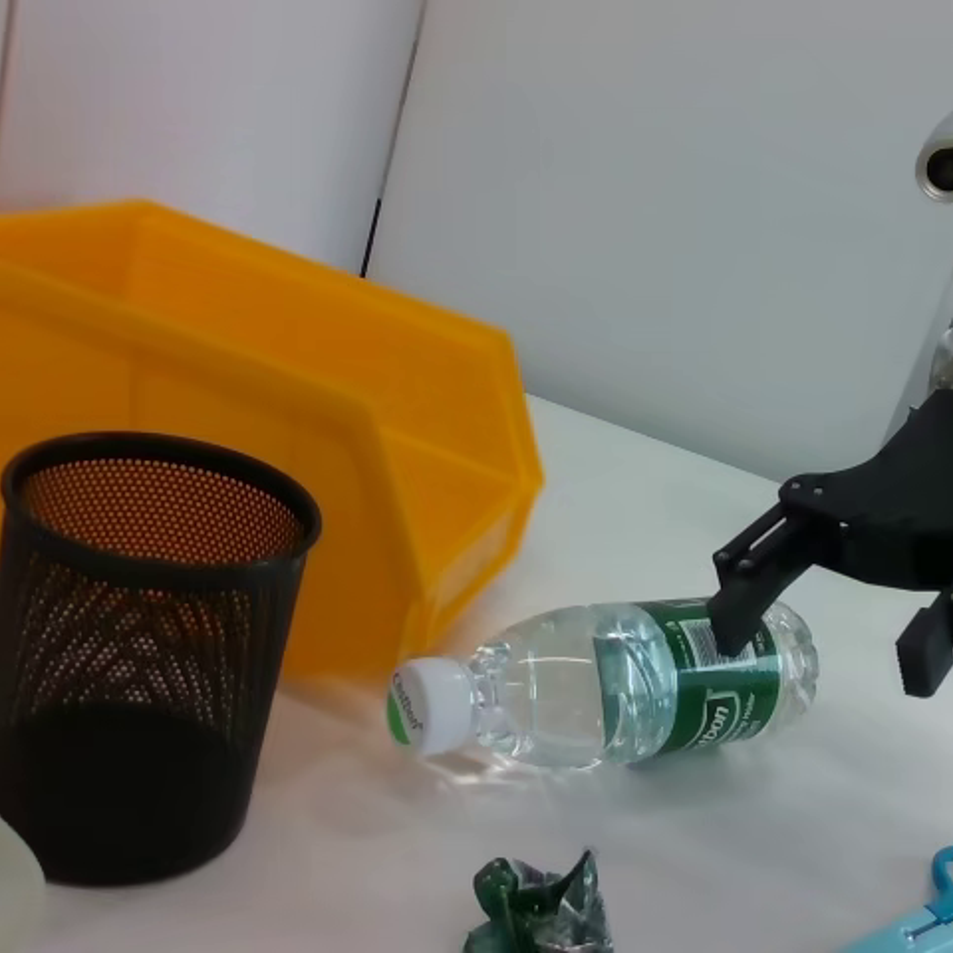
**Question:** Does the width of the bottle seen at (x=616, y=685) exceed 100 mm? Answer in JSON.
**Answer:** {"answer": false}

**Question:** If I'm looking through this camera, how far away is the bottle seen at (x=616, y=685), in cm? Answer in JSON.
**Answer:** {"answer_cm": 42.6}

